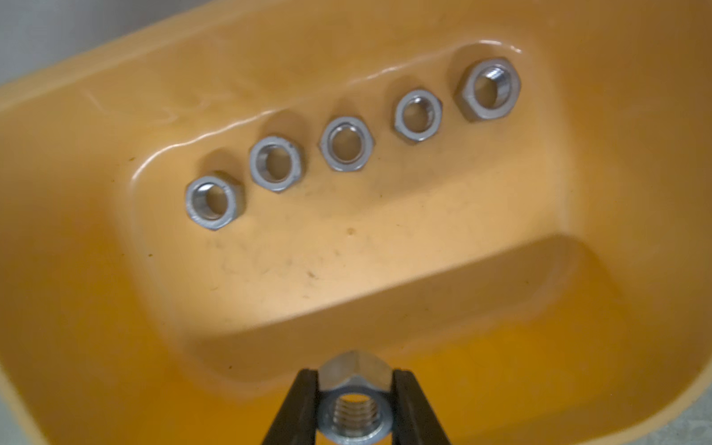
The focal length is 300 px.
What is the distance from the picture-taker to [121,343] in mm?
140

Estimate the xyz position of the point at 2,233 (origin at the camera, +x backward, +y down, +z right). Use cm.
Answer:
(-10.4, 0.3, -12.3)

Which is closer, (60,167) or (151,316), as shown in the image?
(60,167)

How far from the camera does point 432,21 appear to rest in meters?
0.12

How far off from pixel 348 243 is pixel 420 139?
6.0cm

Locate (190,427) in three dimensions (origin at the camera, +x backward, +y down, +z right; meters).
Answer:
(-0.150, 0.095, -0.082)

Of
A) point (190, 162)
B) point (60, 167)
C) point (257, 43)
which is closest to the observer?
point (257, 43)

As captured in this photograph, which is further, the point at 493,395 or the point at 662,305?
the point at 493,395

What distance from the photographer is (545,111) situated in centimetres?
14.4

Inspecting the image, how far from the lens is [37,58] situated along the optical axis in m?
0.14

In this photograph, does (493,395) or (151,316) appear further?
(151,316)

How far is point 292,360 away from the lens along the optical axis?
170 millimetres

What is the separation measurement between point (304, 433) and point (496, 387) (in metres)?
0.10

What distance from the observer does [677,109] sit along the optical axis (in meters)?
0.10

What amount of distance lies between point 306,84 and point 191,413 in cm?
16.4

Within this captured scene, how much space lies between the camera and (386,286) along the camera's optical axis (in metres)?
0.16

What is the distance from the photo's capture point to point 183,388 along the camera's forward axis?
16.1cm

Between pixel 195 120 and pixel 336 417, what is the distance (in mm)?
132

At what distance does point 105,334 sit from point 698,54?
235 millimetres

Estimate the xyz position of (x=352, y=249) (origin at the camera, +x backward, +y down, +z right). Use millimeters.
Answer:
(-158, 13, -2)

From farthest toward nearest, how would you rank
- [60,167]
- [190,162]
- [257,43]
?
1. [190,162]
2. [60,167]
3. [257,43]

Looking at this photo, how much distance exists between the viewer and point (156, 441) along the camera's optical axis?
5.35 inches

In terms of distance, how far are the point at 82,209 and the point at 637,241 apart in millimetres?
239
